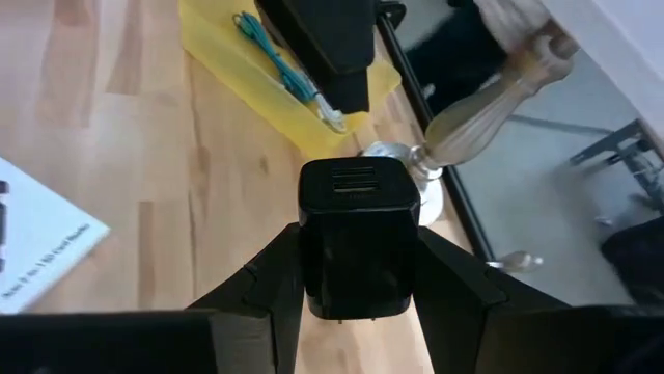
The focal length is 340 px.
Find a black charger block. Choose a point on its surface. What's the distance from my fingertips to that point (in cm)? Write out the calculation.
Where the fingertips would meet: pixel (362, 242), depth ≈ 10.9 cm
Black charger block: pixel (357, 224), depth ≈ 8.7 cm
Ahead = object depth − fingertip depth = 8.7 − 10.9 = -2.2 cm
Right of the fingertips ≈ -0.3 cm
Down from the fingertips ≈ -0.8 cm
Distance = √(ahead² + right² + down²) = √((-2.2)² + (-0.3)² + (-0.8)²) = 2.4 cm
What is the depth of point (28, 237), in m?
0.257
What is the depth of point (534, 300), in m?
0.062
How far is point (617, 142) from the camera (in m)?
2.672
